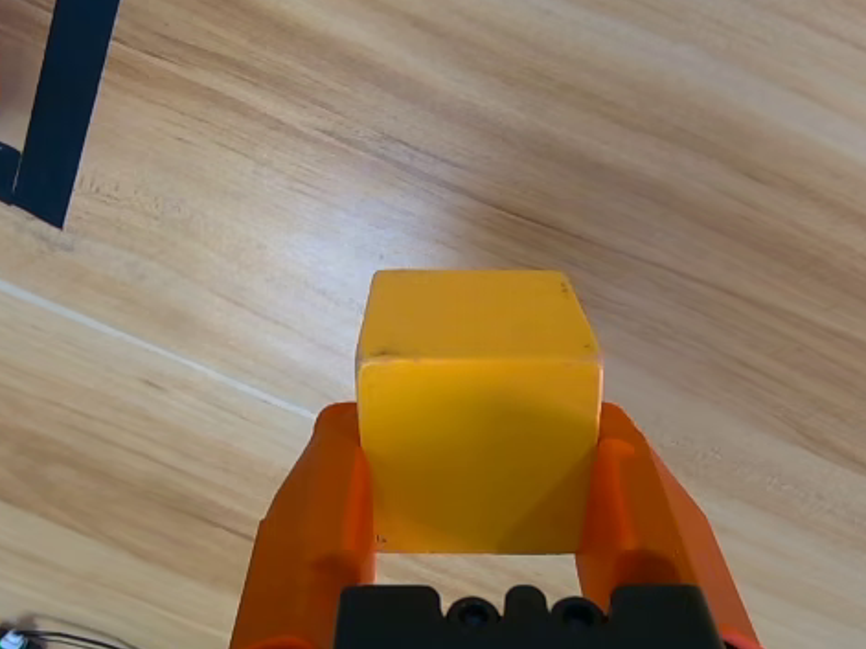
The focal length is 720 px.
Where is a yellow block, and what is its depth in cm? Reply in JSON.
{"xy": [477, 363], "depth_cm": 11.8}
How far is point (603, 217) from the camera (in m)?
0.240
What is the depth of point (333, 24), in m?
0.227
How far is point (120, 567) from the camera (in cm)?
30.0
